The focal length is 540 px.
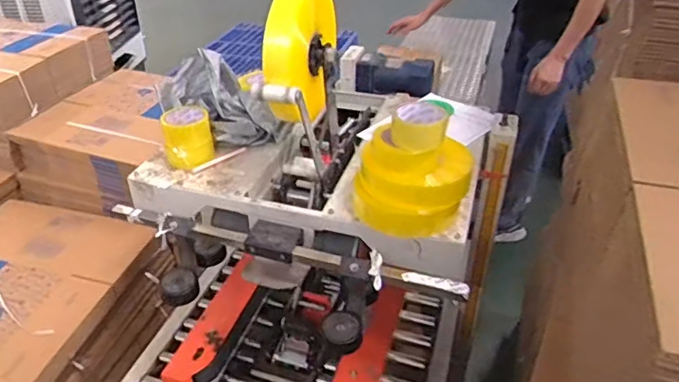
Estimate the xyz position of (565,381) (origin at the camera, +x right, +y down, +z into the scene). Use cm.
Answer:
(32.9, 28.0, 83.0)

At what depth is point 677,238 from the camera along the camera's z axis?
64.2cm

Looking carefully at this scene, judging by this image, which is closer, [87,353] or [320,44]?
[320,44]

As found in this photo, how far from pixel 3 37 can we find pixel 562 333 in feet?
6.72

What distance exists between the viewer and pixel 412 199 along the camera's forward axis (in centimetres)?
94.3

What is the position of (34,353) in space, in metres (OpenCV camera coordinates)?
(-0.706, 0.376, 1.207)

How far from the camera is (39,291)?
1335mm

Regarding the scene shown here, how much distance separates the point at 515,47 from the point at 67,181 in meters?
1.70

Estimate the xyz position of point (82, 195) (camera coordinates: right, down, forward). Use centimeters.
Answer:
(-85.4, 1.5, 173.1)

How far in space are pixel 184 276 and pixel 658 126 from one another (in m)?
0.83

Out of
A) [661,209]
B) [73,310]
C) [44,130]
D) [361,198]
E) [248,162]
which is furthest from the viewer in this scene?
[44,130]

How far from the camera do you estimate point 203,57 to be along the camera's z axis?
1.17 meters

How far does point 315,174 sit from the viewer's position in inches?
42.63

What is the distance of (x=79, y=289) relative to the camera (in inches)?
53.41

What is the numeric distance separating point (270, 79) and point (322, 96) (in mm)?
142

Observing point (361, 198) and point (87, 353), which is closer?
point (361, 198)

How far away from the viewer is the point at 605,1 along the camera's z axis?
1.75 metres

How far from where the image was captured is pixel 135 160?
1592 mm

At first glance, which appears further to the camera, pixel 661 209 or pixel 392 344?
pixel 392 344

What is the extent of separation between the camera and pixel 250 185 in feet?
3.68

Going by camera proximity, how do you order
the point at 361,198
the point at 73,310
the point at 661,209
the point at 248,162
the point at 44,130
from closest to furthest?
the point at 661,209
the point at 361,198
the point at 248,162
the point at 73,310
the point at 44,130

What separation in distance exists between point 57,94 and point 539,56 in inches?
68.94

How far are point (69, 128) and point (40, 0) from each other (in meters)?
0.84
